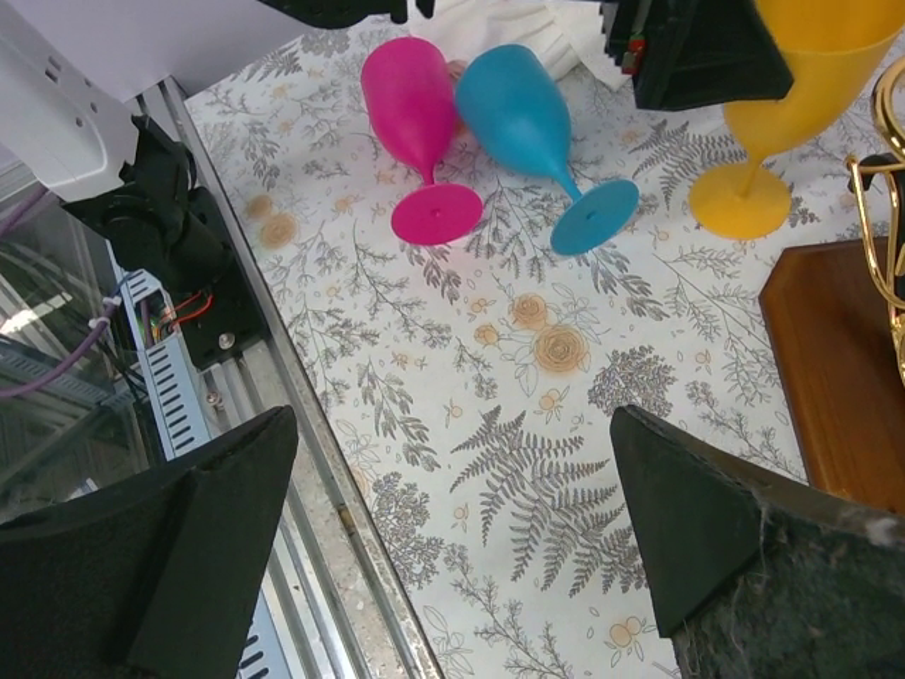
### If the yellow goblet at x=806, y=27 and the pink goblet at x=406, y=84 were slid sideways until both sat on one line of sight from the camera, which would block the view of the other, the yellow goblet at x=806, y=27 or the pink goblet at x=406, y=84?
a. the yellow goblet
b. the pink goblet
a. the yellow goblet

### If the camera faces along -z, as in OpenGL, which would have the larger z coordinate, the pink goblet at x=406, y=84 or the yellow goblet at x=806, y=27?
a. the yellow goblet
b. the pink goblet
a. the yellow goblet

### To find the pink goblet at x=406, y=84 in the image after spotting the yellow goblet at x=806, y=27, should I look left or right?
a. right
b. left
b. left

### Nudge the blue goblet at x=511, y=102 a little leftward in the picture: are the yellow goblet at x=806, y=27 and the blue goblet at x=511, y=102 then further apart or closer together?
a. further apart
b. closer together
a. further apart

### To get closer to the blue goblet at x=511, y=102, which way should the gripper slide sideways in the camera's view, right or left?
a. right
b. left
a. right

